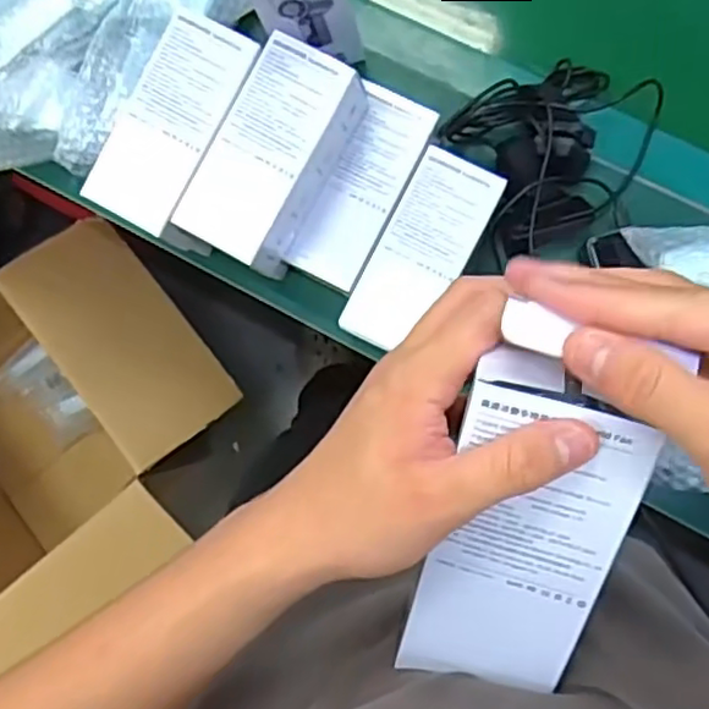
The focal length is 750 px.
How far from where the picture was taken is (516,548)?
30.3cm

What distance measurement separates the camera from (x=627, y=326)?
0.248 meters

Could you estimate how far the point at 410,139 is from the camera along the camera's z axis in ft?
2.019

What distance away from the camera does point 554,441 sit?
0.876 feet

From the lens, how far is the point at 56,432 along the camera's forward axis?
1475 mm

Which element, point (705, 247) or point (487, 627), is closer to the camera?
point (487, 627)

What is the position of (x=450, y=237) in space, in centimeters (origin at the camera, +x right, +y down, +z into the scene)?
(7.8, -9.5, 61.0)

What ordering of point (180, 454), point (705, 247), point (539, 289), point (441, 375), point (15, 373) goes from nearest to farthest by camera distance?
1. point (539, 289)
2. point (441, 375)
3. point (705, 247)
4. point (180, 454)
5. point (15, 373)

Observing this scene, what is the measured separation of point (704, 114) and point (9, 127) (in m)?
0.637

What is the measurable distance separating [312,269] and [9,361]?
1068 millimetres

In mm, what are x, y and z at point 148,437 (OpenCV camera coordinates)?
(-316, 127, 1155)

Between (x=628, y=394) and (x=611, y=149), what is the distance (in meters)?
0.483

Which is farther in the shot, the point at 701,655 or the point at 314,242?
the point at 314,242

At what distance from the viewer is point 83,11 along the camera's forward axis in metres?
0.654

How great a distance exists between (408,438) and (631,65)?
652 millimetres

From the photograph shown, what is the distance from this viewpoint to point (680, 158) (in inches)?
25.78

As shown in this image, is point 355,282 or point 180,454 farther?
point 180,454

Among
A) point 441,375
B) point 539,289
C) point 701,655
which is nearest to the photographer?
point 539,289

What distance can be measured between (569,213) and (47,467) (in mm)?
1199

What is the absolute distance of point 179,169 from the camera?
57.0cm

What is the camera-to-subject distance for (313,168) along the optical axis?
577 millimetres

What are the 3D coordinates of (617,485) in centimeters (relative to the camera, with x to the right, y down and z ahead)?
(9.8, 4.9, 28.1)

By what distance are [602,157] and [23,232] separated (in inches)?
49.20
